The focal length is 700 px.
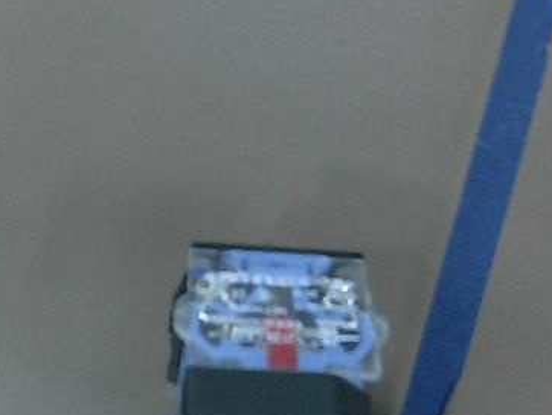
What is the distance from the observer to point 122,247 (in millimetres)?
179

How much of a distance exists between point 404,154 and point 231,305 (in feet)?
0.217

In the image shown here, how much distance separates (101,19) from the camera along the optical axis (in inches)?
7.30

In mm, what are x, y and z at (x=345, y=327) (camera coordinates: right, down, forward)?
(13, 22, 133)

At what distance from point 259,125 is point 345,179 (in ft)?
0.082

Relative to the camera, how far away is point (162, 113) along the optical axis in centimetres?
18.1

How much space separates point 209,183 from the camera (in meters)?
0.177

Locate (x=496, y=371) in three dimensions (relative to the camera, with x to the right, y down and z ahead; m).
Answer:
(0.051, 0.039, 0.169)

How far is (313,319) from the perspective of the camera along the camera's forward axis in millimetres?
132

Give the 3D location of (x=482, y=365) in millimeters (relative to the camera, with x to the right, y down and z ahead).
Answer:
(48, 37, 169)

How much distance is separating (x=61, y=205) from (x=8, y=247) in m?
0.019

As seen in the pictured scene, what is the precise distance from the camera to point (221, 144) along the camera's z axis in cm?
17.8

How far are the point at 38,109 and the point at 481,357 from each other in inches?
5.06

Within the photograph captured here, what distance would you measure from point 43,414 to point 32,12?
0.108m

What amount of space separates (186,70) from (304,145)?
0.118 feet

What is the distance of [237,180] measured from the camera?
177 millimetres

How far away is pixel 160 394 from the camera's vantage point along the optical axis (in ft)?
0.573

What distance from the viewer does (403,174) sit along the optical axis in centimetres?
17.4
